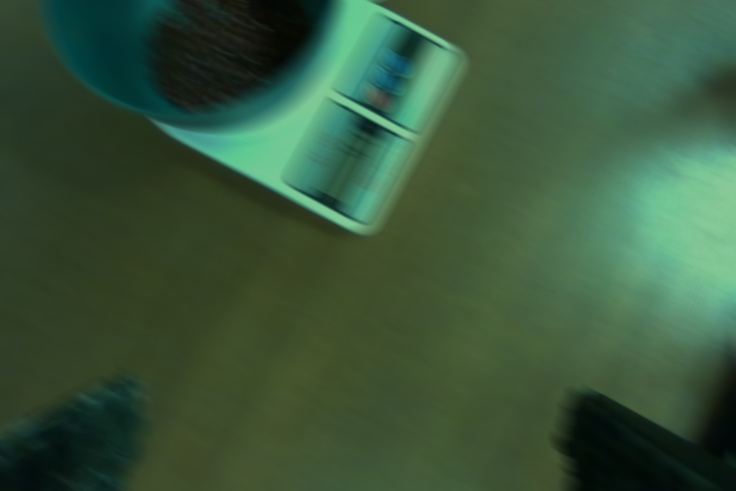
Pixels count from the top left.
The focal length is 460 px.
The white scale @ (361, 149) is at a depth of 31.7 cm.
